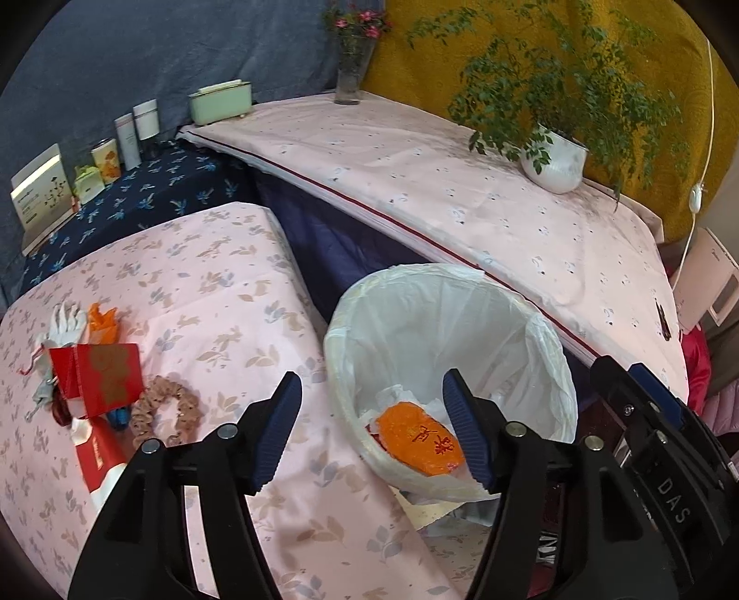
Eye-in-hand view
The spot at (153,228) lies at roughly 35.1 centimeters from the camera.
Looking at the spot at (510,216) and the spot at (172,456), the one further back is the spot at (510,216).
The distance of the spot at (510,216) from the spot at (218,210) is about 47.0 centimeters.
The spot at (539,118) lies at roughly 47.9 centimeters from the camera.
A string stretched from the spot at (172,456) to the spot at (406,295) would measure 30.3 centimeters.
